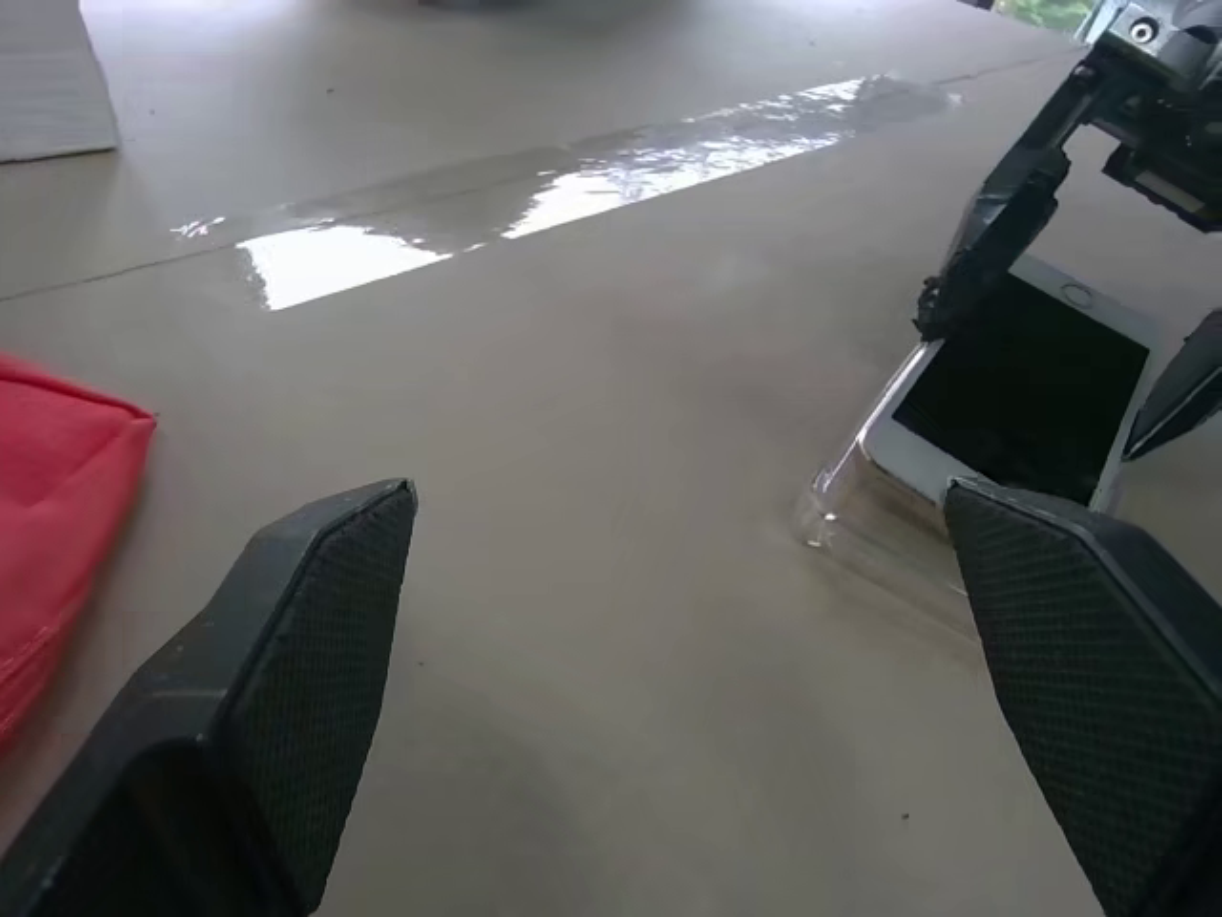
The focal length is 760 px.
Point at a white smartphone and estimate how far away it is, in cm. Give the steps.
Pixel: (1058, 428)
Edge pixels: (920, 348), (1121, 453)
Size in pixels = √((1121 - 920)² + (453 - 348)²) = 227 px
Real size ≈ 5.8 cm
Depth = focal length × real size / size in pixels = 760 × 5.8 / 227 = 19.4 cm
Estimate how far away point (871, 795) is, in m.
0.126
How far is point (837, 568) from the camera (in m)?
0.165
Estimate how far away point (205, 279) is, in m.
0.213
